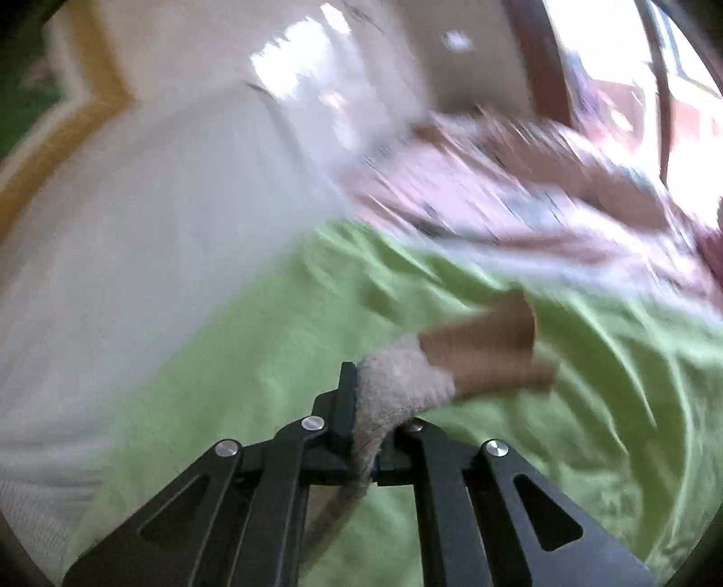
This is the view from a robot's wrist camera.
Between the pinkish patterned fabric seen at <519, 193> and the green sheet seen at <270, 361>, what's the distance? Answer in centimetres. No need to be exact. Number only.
88
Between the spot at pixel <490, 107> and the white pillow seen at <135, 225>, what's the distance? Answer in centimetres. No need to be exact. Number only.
156
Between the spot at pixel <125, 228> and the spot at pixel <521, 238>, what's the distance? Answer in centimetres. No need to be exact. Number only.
75
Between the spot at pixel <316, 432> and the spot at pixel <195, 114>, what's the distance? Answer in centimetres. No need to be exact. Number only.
42
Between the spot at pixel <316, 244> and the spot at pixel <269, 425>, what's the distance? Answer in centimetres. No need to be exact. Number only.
28
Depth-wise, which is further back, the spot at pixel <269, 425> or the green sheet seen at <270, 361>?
green sheet seen at <270, 361>
